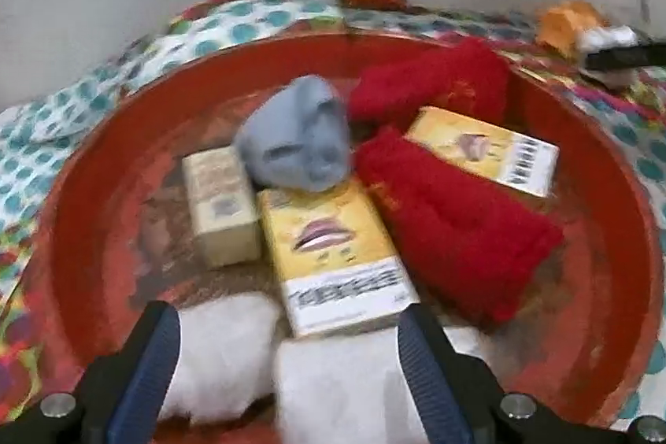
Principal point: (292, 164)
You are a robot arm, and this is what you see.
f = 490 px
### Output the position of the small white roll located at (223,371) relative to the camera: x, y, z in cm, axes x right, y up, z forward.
[-2.4, -7.1, 16.8]

